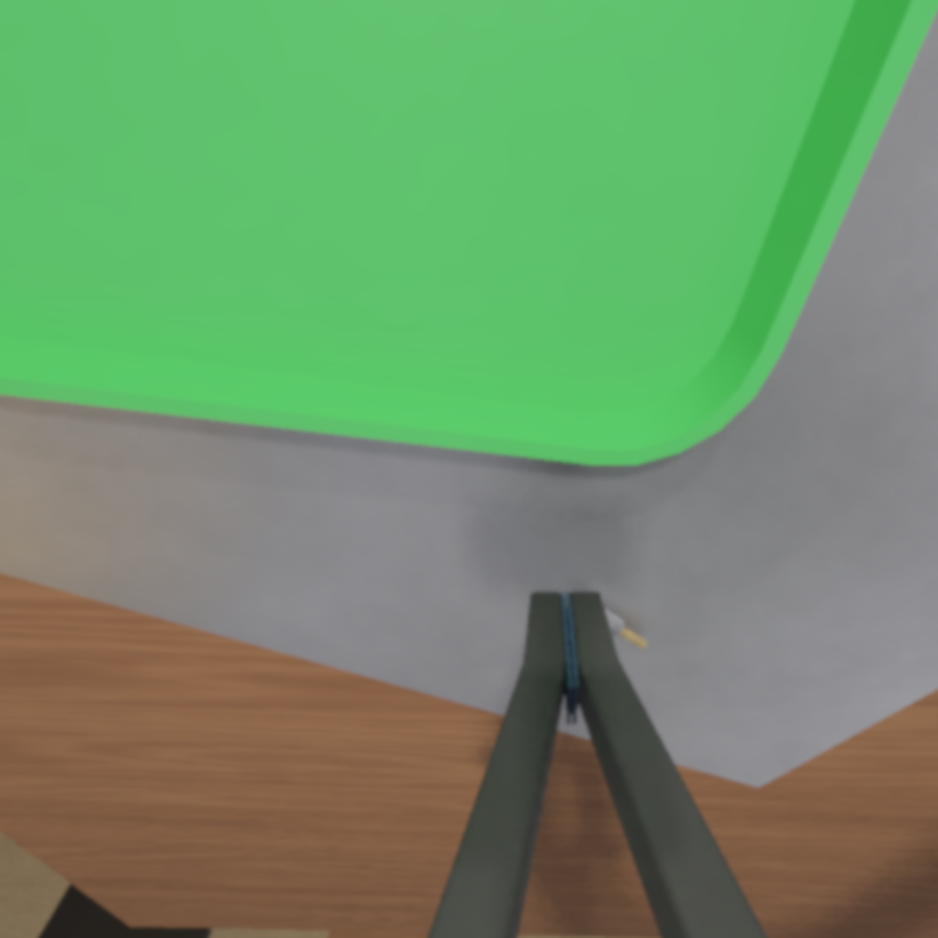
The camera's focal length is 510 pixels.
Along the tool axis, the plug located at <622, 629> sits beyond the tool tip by 4 centimetres.
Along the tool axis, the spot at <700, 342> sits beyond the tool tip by 4 centimetres.
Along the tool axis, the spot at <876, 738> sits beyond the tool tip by 5 centimetres.
